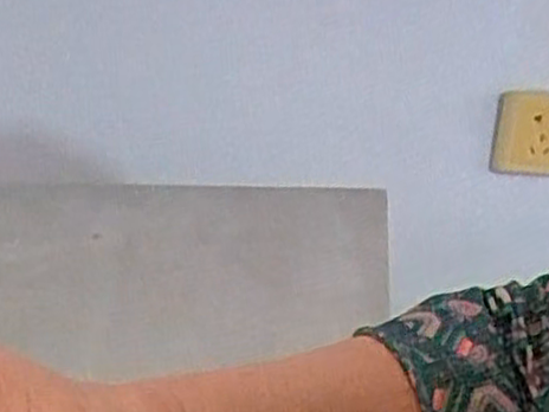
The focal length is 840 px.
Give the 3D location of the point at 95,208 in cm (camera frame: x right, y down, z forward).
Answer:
(-11.9, 0.2, 55.9)

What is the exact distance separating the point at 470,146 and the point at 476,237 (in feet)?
0.40

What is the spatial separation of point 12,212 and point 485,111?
1.503 ft

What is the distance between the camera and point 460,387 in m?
0.33

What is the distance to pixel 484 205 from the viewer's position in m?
0.88

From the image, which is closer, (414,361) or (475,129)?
(414,361)

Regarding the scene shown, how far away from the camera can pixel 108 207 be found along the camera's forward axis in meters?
0.56

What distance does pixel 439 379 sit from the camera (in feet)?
1.07

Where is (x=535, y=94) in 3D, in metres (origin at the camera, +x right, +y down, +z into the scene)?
(0.243, -0.104, 0.789)

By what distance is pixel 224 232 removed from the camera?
0.54m

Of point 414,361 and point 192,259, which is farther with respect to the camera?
point 192,259

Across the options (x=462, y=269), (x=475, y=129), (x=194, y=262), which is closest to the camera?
(x=194, y=262)

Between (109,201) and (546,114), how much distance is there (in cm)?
44.6

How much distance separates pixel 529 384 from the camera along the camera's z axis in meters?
0.34

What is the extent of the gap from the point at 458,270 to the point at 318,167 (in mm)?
207

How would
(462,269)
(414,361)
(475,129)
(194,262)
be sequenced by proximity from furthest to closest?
1. (462,269)
2. (475,129)
3. (194,262)
4. (414,361)

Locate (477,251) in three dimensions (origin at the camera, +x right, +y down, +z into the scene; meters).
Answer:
(0.221, 0.050, 0.914)

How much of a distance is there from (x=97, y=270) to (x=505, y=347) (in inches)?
10.51

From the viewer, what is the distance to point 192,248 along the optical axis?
53.0 cm

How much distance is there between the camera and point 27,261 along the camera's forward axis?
0.52 meters

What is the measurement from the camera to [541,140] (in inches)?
32.23

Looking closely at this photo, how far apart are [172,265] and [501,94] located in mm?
414

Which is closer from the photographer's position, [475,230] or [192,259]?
[192,259]
